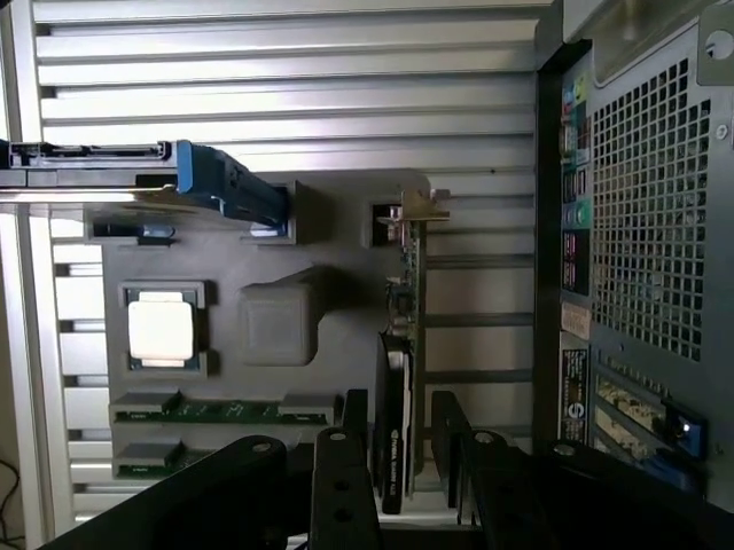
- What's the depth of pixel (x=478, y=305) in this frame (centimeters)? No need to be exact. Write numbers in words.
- thirty-one centimetres
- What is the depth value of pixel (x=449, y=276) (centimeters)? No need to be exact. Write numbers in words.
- thirty-one centimetres
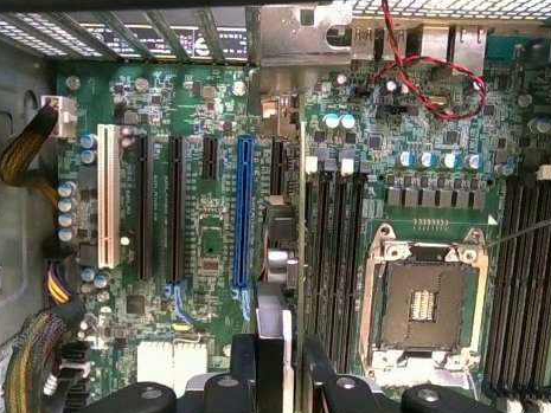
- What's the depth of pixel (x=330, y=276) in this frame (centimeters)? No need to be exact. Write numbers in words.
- twenty-nine centimetres
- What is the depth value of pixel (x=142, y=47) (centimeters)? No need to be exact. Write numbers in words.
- twenty-five centimetres
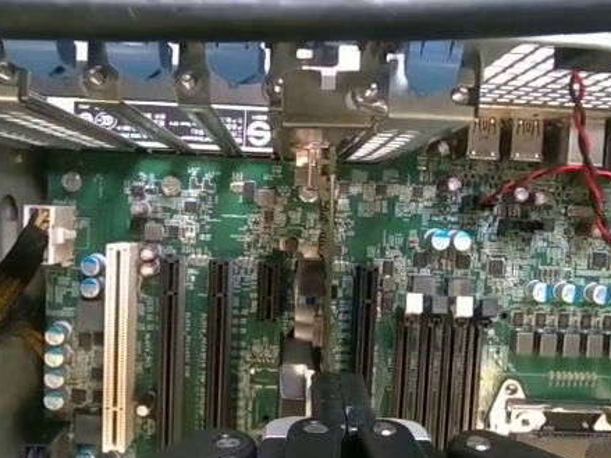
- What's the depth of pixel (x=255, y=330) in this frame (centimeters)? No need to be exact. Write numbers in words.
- twenty-three centimetres
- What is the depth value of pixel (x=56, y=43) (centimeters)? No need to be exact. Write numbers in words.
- eleven centimetres
